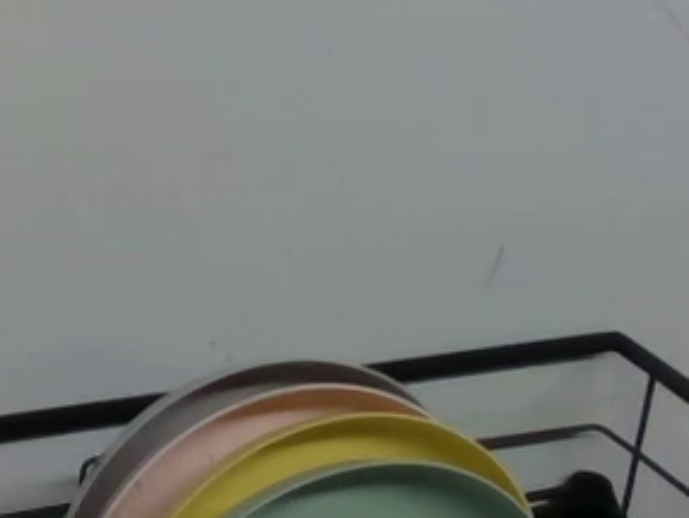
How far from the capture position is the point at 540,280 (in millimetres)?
826

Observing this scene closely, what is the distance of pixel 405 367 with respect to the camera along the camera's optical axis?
804mm

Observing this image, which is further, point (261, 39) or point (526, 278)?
point (526, 278)

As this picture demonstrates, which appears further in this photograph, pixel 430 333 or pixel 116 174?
pixel 430 333

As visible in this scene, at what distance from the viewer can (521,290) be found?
2.699ft

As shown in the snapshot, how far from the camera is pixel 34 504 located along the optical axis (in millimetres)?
750

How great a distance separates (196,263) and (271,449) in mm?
179

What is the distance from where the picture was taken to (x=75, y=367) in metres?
0.721

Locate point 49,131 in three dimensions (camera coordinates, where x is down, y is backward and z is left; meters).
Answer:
(-0.059, -0.665, 0.136)

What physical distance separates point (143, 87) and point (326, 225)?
0.129 m

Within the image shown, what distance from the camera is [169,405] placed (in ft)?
1.959

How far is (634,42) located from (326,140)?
0.178m

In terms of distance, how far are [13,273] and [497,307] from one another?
27.8 centimetres

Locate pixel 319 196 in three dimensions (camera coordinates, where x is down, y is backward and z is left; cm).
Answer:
(-3.2, -74.3, 1.3)

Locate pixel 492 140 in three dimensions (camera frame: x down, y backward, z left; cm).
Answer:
(-6.2, -77.4, -7.8)

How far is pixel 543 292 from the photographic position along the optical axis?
32.69 inches

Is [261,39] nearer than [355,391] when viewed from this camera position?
No

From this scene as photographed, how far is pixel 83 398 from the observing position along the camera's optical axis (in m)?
0.729

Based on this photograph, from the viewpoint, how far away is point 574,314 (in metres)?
0.846

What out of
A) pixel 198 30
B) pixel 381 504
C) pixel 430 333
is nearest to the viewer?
pixel 381 504

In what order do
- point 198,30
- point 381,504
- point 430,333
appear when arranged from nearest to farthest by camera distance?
point 381,504 → point 198,30 → point 430,333

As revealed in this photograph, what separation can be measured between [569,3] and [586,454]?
283mm

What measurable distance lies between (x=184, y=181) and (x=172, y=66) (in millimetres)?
60
